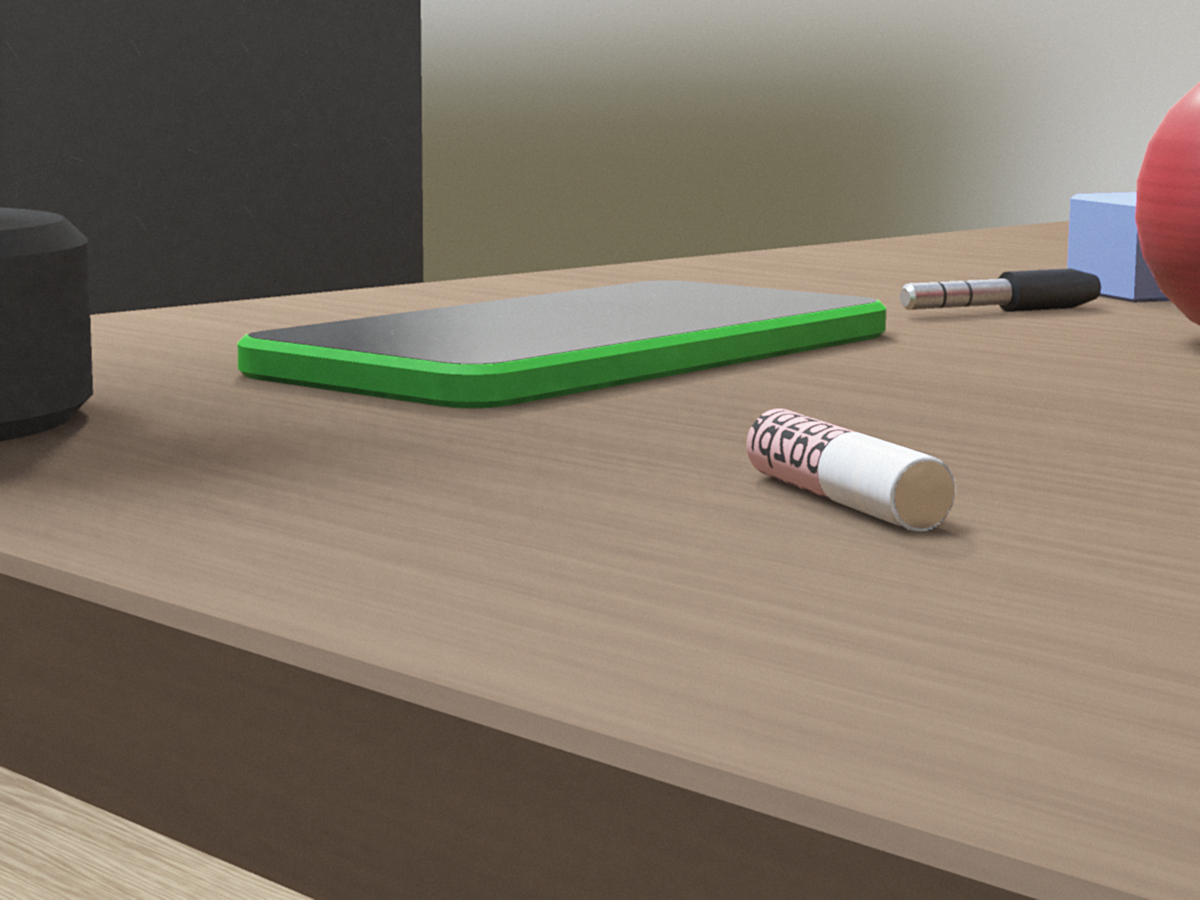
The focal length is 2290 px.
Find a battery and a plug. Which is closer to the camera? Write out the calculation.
Battery: at (852, 469), depth ≈ 32.2 cm
Plug: at (1008, 291), depth ≈ 56.0 cm
Depths: 32.2 < 56.0
Closer to the camera: battery
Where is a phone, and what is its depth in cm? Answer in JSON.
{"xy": [556, 342], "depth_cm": 44.4}
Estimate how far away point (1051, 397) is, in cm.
43.3
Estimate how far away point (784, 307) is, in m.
0.502
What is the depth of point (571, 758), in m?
0.225
